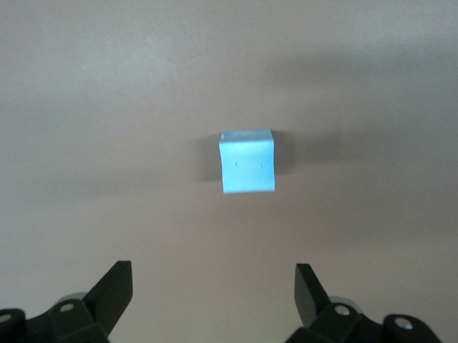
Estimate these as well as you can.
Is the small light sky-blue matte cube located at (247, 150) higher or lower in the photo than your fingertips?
Higher.
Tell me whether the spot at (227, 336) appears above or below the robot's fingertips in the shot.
Below.
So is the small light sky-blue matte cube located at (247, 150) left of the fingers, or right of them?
Right.
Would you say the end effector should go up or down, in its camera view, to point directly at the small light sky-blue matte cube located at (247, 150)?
Up.
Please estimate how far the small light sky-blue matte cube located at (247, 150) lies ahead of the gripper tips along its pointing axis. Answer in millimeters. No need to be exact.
About 147 millimeters.
